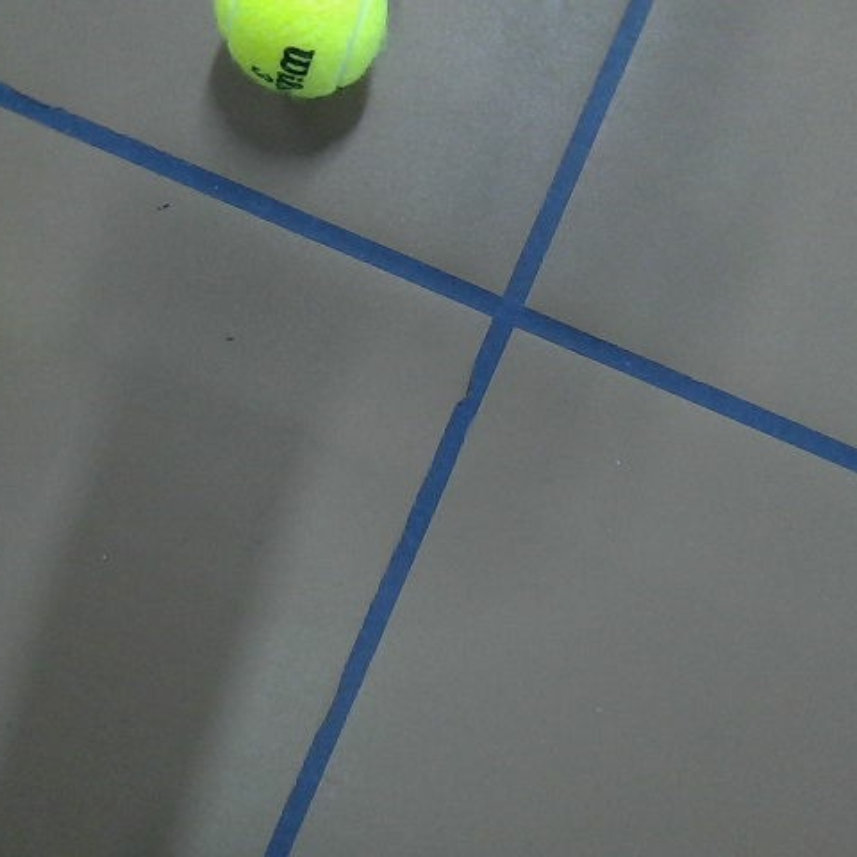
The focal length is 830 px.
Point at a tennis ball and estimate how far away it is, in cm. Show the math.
Position in the image: (306, 49)
Opposite edges: (229, 49), (379, 49)
Size in the image = 379 - 229 = 150 px
True size ≈ 5.9 cm
Distance from the camera = focal length · true size / size in the image = 830 · 5.9 / 150 = 32.6 cm
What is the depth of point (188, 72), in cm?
36.5
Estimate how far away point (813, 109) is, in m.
0.37
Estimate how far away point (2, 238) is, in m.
0.36
